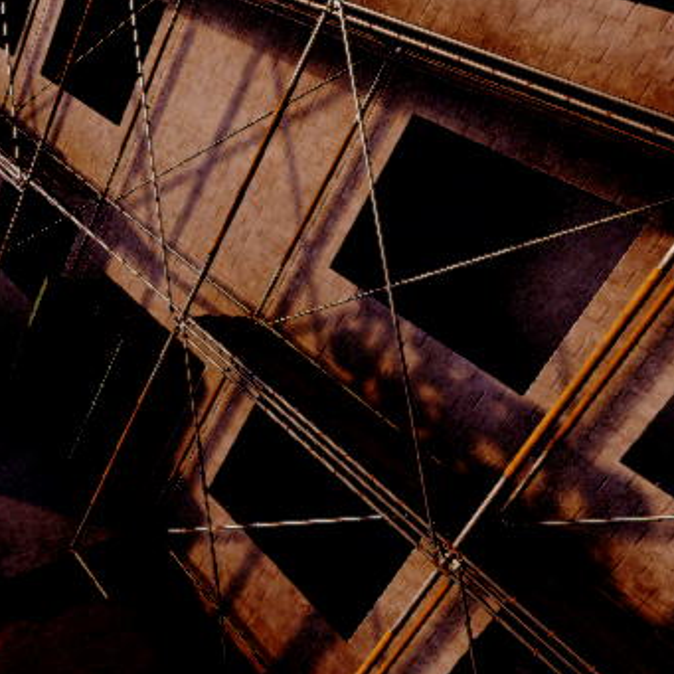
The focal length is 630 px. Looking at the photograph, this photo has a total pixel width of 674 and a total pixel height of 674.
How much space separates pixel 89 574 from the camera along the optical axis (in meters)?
8.51

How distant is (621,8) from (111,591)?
9.52 meters

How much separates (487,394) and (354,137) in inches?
145

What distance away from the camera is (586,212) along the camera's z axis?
1479 cm

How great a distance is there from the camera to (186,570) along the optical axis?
9626mm

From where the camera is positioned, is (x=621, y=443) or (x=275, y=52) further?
(x=275, y=52)

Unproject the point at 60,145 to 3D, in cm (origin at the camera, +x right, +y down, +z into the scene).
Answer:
(-544, -376, 1150)

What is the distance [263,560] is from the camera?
9.21m

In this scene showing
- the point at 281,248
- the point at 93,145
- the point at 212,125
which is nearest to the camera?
the point at 281,248

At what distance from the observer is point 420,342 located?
8041 mm

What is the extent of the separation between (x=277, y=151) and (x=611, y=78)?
4171mm

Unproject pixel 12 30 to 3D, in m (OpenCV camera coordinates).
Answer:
(-10.46, -9.89, 18.54)

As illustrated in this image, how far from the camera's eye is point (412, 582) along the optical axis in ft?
26.7

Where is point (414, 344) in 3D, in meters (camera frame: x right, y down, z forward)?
(0.86, 0.08, 8.08)

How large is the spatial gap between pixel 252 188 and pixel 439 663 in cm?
668

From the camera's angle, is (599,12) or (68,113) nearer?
(599,12)

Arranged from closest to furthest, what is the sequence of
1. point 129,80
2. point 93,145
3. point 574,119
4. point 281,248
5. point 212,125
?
point 574,119
point 281,248
point 212,125
point 93,145
point 129,80

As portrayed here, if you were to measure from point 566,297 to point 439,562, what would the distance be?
33.5ft

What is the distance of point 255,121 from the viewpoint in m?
8.98

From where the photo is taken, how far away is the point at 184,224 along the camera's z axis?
991 cm

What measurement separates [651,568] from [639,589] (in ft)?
0.85

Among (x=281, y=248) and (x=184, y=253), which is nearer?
(x=281, y=248)

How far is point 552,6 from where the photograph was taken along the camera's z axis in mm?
7274
